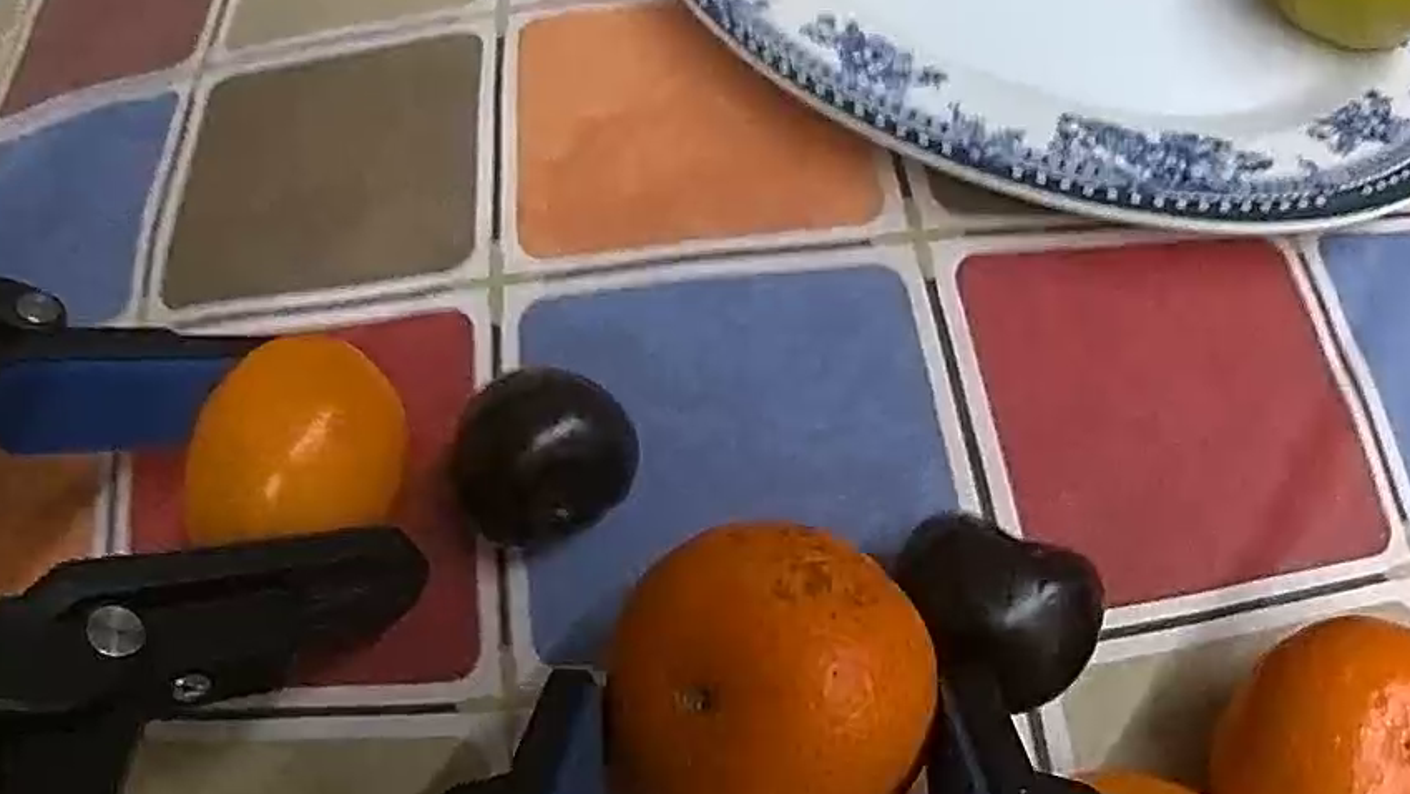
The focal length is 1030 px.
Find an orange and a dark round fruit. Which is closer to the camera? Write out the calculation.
Orange: pixel (774, 668), depth ≈ 10.0 cm
Dark round fruit: pixel (545, 450), depth ≈ 14.3 cm
Comparison: 10.0 < 14.3
Answer: orange
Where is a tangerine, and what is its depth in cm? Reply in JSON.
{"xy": [304, 436], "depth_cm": 12.7}
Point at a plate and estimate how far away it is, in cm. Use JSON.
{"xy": [1052, 24], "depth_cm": 20.5}
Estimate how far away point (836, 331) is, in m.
0.175
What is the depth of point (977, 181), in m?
0.173
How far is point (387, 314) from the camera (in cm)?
17.8
